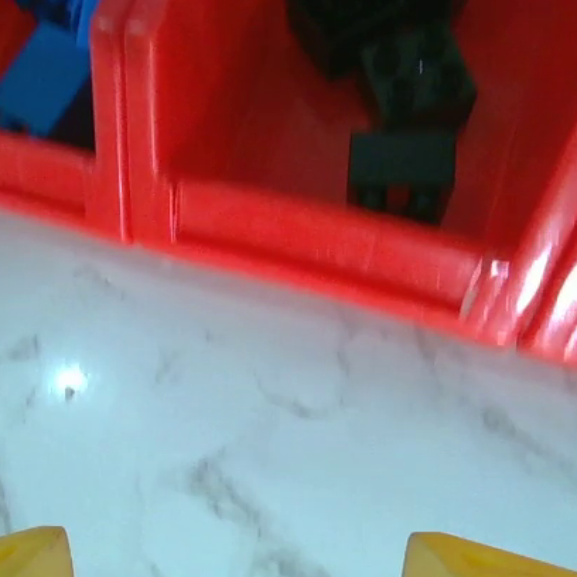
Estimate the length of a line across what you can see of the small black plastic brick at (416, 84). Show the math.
Actual size ≈ 3.1 cm
Edge pixels: (376, 98), (467, 67)
Apparent size = sqrt((467 - 376)^2 + (98 - 67)^2) = 96 px
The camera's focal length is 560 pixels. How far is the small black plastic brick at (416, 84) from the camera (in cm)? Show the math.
Distance from the camera = focal length * actual size / apparent size = 560 * 3.1 / 96 = 18.1 cm
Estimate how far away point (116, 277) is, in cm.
21.4
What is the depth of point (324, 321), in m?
0.196
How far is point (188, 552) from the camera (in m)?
0.186
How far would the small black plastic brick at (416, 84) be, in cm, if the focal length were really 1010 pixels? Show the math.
Distance from the camera = focal length * actual size / apparent size = 1010 * 3.1 / 96 = 32.6 cm
